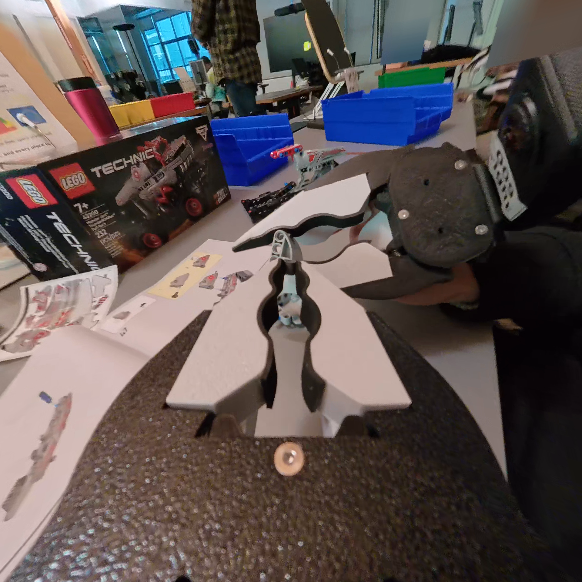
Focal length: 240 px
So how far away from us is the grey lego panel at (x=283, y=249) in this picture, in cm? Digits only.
15.6

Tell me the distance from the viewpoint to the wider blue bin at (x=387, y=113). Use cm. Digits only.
59.9

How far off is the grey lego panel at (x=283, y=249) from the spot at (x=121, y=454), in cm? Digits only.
12.4

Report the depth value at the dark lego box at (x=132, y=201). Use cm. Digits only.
32.9

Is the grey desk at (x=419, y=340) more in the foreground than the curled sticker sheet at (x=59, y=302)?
yes

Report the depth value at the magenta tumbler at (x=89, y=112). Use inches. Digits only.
18.5

